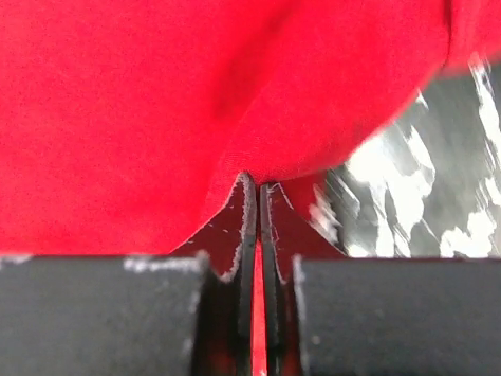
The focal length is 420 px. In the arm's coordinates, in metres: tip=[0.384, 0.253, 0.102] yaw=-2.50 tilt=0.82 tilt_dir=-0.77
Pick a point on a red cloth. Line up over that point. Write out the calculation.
Red cloth: pixel (140, 37)
Where the gripper would land: (286, 155)
Gap right in the picture ≈ -0.084 m
Gap up in the picture ≈ 0.068 m
Picture right, in the arm's axes = (cos(yaw), sin(yaw)) = (cos(-2.50), sin(-2.50)) = (-0.801, -0.598)
Picture up, in the arm's axes = (-sin(yaw), cos(yaw)) = (0.598, -0.801)
Move = gap right × picture right + gap up × picture up = -0.084 × (-0.801, -0.598) + 0.068 × (0.598, -0.801) = (0.108, -0.004) m
Goal = tip + move = (0.384, 0.253) + (0.108, -0.004) = (0.492, 0.249) m
Length of the move = √(0.108² + (-0.004)²) = 0.108 m
Lined up already (within 0.02 m)? 0.108 ≥ 0.02, so no
